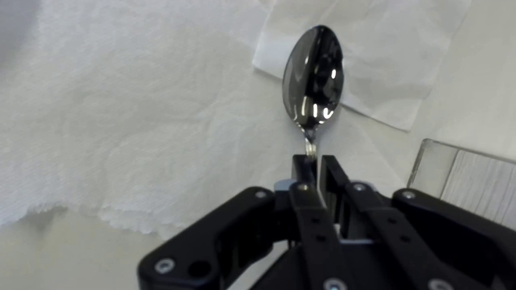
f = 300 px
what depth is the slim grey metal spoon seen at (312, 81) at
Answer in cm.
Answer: 15.9 cm or so.
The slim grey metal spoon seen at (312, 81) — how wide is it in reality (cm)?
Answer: 3.4 cm wide.
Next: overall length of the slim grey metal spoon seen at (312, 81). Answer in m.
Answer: Probably 0.064 m.
